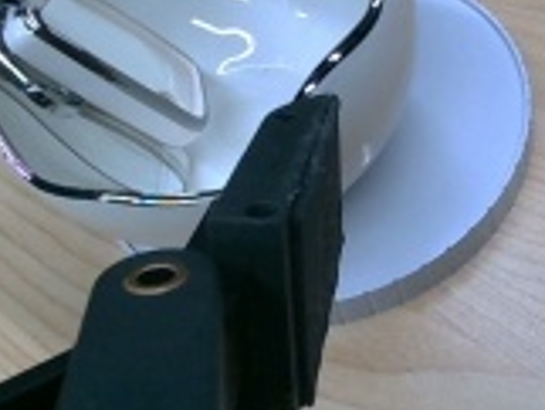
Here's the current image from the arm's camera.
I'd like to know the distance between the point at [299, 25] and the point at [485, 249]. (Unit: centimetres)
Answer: 10.7
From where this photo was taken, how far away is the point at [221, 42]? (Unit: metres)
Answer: 0.275
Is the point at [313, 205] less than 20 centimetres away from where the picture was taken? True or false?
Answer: true
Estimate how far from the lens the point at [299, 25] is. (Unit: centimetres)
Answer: 27.2
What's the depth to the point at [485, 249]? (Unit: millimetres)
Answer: 247
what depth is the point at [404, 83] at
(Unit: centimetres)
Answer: 21.7
